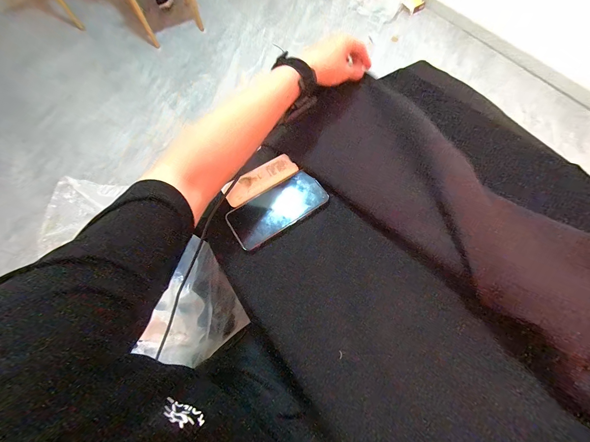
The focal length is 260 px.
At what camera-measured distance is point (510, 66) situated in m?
1.66

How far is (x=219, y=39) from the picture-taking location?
5.374 feet

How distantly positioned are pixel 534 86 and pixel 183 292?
2.24 meters

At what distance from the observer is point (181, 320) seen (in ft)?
1.79

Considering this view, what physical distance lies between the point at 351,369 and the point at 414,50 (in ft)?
6.32

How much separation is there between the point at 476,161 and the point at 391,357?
0.38 meters

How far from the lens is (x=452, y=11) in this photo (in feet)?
5.89

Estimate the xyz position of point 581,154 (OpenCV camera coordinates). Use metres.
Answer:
(1.514, -0.350, 1.349)

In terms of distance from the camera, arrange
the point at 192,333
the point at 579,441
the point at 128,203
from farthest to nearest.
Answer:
the point at 192,333
the point at 579,441
the point at 128,203

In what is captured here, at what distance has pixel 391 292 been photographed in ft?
1.42

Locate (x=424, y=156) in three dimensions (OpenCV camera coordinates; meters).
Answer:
(0.211, -0.105, 0.415)

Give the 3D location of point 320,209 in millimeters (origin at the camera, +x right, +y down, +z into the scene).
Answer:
(42, -19, 427)

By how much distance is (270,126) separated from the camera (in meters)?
0.37

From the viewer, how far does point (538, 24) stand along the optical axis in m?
1.71

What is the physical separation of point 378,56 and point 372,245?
1699mm

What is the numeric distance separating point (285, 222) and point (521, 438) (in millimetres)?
416

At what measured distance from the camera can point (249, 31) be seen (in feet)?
5.80

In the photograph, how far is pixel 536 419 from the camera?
319 mm

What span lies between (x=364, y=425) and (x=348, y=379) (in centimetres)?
6.1

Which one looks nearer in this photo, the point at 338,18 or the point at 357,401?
the point at 357,401

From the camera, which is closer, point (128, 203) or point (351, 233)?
point (128, 203)

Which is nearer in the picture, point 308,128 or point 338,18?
point 308,128

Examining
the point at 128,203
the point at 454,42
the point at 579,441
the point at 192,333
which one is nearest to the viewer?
the point at 128,203
